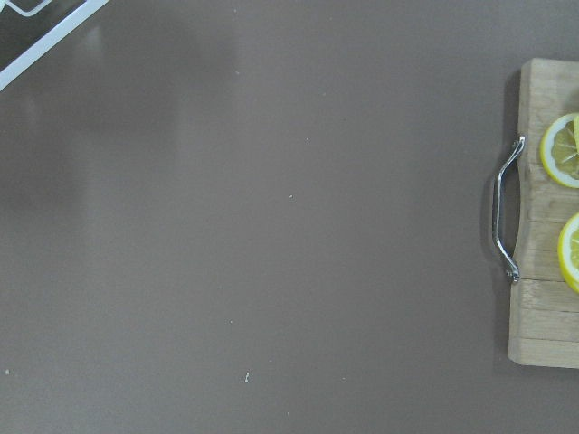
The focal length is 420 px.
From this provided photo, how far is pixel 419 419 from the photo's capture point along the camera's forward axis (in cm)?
31.6

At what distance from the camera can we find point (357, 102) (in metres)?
0.334

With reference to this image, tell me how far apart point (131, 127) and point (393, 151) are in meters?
0.207

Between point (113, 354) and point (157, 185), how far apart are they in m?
0.131

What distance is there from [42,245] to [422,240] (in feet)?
0.958

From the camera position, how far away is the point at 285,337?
1.046ft

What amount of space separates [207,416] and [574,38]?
1.386ft

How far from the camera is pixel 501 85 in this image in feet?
1.112

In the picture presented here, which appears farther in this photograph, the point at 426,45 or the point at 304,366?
the point at 426,45

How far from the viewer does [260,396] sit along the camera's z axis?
31.5 cm

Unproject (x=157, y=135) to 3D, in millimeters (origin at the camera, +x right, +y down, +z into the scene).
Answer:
(-103, -66, 328)

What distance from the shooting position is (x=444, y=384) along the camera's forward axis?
0.319 m

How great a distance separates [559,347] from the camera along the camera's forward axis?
1.014 ft

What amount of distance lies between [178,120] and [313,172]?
11.3cm

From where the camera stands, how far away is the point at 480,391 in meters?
0.319

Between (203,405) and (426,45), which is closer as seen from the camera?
(203,405)

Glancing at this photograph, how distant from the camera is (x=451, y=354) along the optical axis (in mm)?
320

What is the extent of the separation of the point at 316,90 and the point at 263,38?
6.0 centimetres

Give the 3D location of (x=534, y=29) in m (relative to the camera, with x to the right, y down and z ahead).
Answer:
(0.202, -0.157, 0.346)

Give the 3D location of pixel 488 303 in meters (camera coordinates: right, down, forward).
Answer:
(0.152, 0.065, 0.324)
